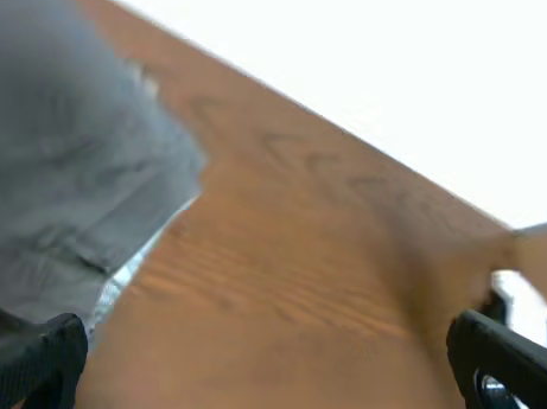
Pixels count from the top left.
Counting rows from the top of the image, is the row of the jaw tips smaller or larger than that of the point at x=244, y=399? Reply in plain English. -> The row number is smaller for the jaw tips.
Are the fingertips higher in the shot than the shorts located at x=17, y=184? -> No.
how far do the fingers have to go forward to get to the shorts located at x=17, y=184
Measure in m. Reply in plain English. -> The fingertips would draw even with the shorts located at x=17, y=184 after a forward move of 0.168 metres.
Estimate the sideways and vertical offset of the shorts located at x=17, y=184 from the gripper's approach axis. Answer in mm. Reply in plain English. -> The alignment correction needed for the shorts located at x=17, y=184 in the end effector's frame is 172 millimetres left and 36 millimetres down.
